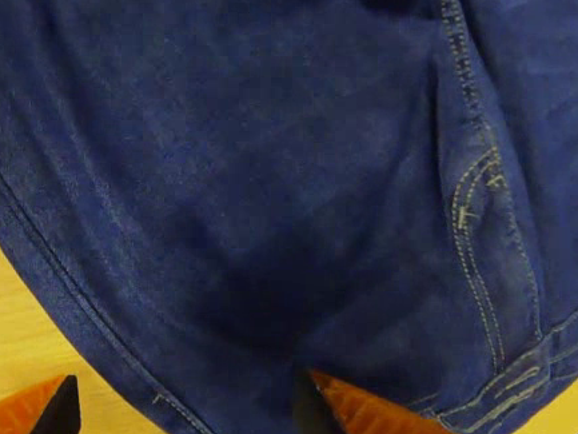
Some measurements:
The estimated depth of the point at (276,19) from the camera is 12.6 centimetres.
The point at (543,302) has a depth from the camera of 17.5 centimetres.
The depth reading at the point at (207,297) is 13.7 centimetres.
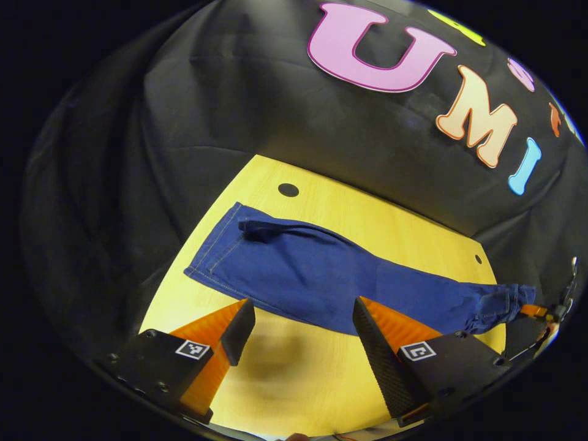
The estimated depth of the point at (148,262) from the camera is 58.5 centimetres.
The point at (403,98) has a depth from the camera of 31.1 centimetres.
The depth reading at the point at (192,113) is 41.4 centimetres.
